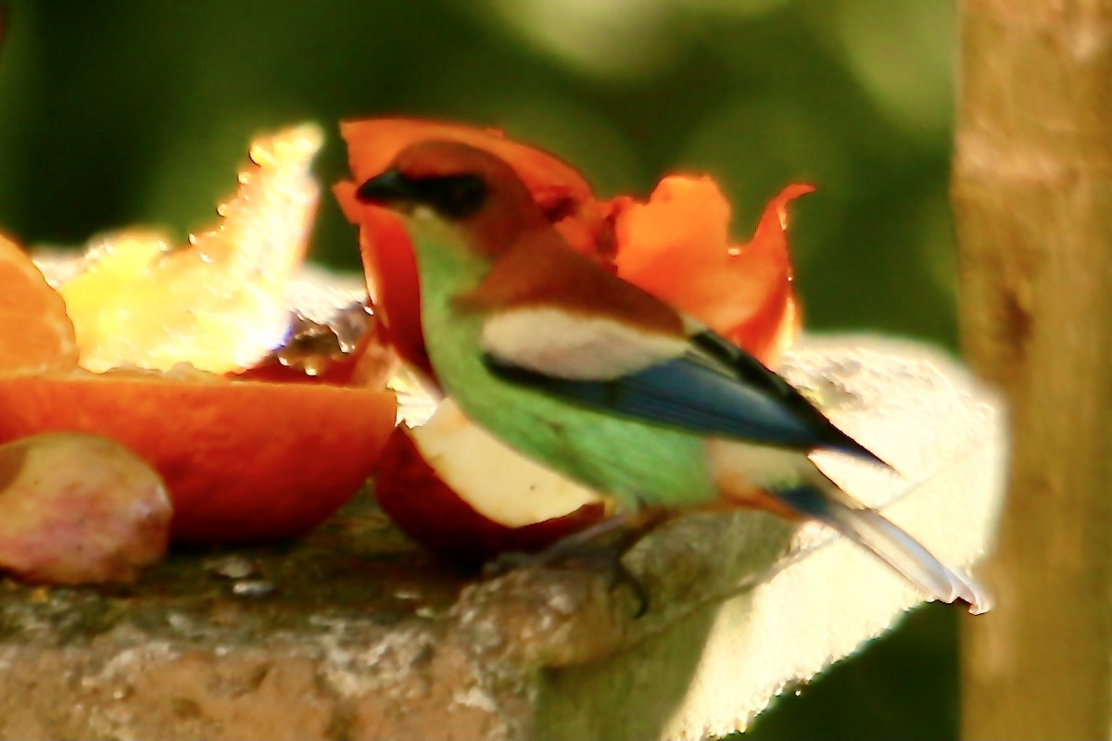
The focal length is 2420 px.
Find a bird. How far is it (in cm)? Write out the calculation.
Pixel: (613, 367)
Edge pixels: (360, 189), (979, 611)
Apparent span = sqrt((979 - 360)**2 + (611 - 189)**2) = 749 px
Physical span ~ 13.7 cm
Distance = focal length * physical span / apparent span = 2420 * 13.7 / 749 = 44.3 cm
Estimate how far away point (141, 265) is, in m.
0.549
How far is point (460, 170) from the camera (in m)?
0.440
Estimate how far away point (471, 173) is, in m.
0.440
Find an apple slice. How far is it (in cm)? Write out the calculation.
Pixel: (474, 492)
Edge pixels: (382, 463), (595, 521)
Apparent span = sqrt((595 - 382)**2 + (521 - 463)**2) = 221 px
Physical span ~ 4.1 cm
Distance = focal length * physical span / apparent span = 2420 * 4.1 / 221 = 44.9 cm
